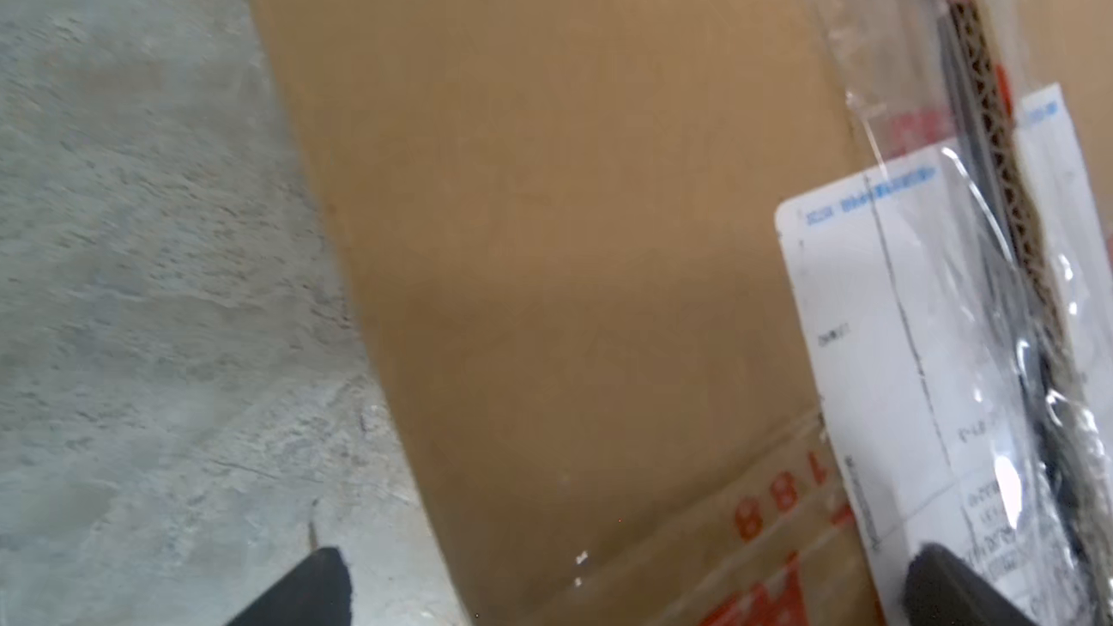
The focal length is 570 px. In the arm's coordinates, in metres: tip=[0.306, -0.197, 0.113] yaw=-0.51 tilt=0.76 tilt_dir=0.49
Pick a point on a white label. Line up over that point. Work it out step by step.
White label: at (873, 340)
Spot straight below the gripper: (619, 581)
Offset right in the image ≈ 0.036 m
Offset up in the image ≈ 0.035 m
Image right, in the arm's axes = (cos(yaw), sin(yaw)) = (cos(-0.51), sin(-0.51)) = (0.873, -0.488)
Image up, in the arm's axes = (-sin(yaw), cos(yaw)) = (0.488, 0.873)
Move = offset right · image right + offset up · image up = 0.036 · (0.873, -0.488) + 0.035 · (0.488, 0.873) = (0.049, 0.013) m
Target = tip + move = (0.306, -0.197) + (0.049, 0.013) = (0.355, -0.184) m
Length of the move = √(0.049² + 0.013²) = 0.051 m
Lined up already (within 0.02 m)? 0.051 ≥ 0.02, so no
